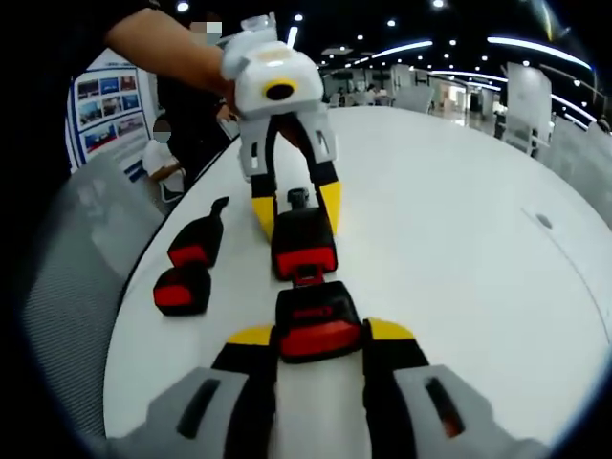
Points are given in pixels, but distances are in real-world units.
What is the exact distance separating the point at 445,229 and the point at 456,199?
0.080 metres

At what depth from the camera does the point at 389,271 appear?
0.157 meters

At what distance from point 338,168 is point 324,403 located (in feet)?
1.077

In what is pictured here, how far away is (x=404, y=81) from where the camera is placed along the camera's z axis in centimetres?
422.6

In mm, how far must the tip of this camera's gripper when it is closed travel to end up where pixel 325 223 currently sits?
86

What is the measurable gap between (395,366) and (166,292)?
16.7 centimetres

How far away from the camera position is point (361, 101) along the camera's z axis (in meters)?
4.251

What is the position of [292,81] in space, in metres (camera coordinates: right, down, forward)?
(-0.015, -0.113, 0.118)

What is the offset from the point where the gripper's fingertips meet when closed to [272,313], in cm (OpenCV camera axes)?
(-3.5, -0.3, 1.6)

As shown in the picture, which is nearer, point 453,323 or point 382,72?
point 453,323

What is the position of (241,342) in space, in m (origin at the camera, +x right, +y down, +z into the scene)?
(-0.034, 0.051, 0.081)

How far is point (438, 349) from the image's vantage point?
0.322 ft

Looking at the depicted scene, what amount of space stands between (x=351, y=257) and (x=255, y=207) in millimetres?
99

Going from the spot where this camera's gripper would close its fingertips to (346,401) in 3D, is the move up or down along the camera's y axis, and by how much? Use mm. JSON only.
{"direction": "down", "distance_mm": 35}

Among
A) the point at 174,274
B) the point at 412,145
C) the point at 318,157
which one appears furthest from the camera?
the point at 412,145

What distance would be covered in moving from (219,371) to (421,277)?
0.501 feet

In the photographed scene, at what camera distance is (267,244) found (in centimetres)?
20.4

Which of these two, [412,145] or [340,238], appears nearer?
[340,238]

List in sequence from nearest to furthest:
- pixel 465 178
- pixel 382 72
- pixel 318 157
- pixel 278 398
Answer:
pixel 278 398 < pixel 318 157 < pixel 465 178 < pixel 382 72

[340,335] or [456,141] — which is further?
[456,141]

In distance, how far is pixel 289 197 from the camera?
0.876 ft

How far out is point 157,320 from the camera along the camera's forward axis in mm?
139

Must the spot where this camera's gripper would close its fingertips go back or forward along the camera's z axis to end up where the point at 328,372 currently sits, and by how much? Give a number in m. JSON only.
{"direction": "back", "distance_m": 0.023}

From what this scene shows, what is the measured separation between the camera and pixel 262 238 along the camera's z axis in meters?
0.212

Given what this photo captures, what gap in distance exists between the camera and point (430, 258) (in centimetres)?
15.8

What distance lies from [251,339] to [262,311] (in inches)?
2.38

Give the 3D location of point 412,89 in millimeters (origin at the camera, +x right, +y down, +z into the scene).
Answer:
(772, -1128, 1121)
